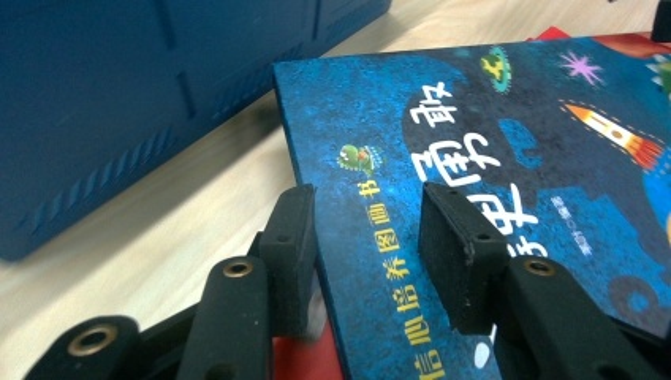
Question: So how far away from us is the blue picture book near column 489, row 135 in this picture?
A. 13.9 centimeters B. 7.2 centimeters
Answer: A

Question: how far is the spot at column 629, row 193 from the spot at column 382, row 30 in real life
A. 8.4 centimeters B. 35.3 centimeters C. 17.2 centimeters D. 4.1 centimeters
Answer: C

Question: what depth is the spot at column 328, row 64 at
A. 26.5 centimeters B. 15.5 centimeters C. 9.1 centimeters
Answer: B

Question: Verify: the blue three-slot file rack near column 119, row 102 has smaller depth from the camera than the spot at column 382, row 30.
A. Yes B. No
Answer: A

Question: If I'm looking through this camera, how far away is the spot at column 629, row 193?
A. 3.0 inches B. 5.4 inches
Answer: B

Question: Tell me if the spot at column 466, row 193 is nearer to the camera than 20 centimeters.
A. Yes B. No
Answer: A

